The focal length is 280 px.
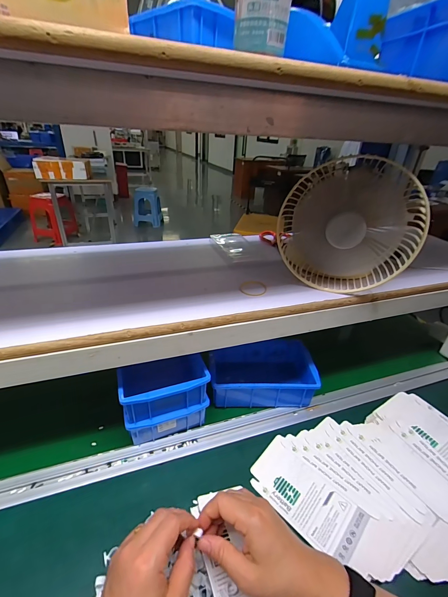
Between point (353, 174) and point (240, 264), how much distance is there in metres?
0.231

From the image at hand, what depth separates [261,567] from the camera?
26.8 centimetres

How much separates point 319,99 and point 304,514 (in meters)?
0.493

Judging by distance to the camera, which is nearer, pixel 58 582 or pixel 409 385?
pixel 58 582

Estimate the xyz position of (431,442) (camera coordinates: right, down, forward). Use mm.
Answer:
(316, 220, 429)

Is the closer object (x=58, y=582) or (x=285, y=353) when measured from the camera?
(x=58, y=582)

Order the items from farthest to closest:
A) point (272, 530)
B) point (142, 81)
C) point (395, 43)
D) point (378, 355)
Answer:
point (378, 355), point (395, 43), point (272, 530), point (142, 81)

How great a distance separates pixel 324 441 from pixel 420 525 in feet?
0.460

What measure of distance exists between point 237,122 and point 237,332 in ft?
0.835

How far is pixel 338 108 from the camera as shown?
0.932 feet

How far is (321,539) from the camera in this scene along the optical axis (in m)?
0.356

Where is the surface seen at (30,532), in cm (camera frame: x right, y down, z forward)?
(-23.4, 28.4, 34.2)

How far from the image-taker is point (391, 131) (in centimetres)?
32.1

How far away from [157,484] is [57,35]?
48.1 centimetres

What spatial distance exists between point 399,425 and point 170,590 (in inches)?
15.38

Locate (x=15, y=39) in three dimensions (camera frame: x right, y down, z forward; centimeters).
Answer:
(-12.3, -15.3, 16.7)

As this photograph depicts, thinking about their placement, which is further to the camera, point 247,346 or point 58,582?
point 247,346

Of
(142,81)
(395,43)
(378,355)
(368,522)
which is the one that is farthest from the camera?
(378,355)

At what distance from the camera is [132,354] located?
364 millimetres

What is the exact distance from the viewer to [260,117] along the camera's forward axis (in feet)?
0.887

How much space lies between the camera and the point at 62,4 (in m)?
0.205

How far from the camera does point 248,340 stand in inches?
16.24

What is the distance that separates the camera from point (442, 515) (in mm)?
356
